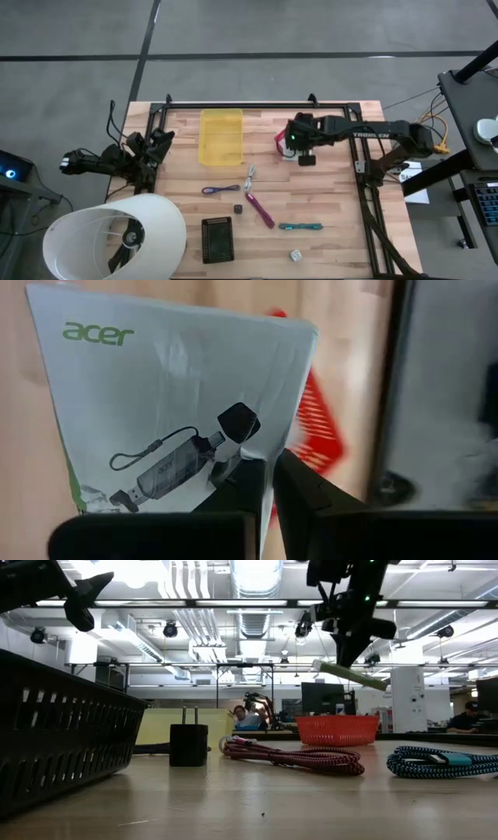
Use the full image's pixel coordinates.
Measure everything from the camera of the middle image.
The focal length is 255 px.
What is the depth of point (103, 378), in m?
0.098
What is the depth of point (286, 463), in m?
0.088
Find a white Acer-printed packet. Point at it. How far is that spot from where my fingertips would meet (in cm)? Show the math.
Where the fingertips would meet: pixel (272, 462), depth ≈ 10.9 cm
White Acer-printed packet: pixel (179, 413), depth ≈ 10.0 cm
Forward = object depth - fingertip depth = 10.0 - 10.9 = -0.9 cm
Right of the fingertips ≈ -3.7 cm
Down from the fingertips ≈ -2.1 cm
Straight-line distance = √(forward² + right² + down²) = √((-0.9)² + (-3.7)² + (-2.1)²) = 4.3 cm
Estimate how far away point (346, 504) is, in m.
0.062
